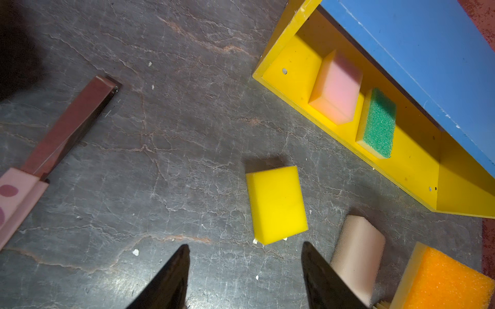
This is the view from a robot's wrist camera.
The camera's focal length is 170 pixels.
Is the small yellow sponge located at [274, 187]'s center x pixel coordinate greater than the yellow base tier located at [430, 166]'s? no
If the image centre were the origin and the x-axis pointed left, would the yellow base tier's x value be positive or negative? negative
If the camera's near clipping plane were pushed steadily outward, which of the yellow base tier or the small yellow sponge located at [274, 187] would get clipped first? the small yellow sponge
Judging sizes from this photo as if everything were the same distance away, would you underestimate or overestimate the size of the yellow base tier relative to the small yellow sponge located at [274, 187]? underestimate
